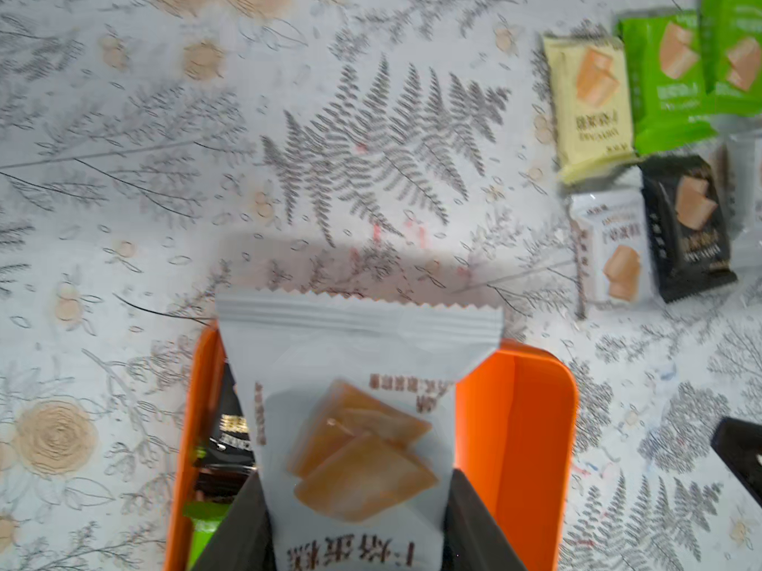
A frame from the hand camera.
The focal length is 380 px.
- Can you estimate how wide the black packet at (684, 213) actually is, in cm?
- Around 5.0 centimetres
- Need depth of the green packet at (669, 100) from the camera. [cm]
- Around 23.4 centimetres
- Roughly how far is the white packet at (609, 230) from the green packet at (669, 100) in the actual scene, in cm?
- Around 8.5 centimetres
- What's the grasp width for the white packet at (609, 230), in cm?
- Around 4.5 centimetres
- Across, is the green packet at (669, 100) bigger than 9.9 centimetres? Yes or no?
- No
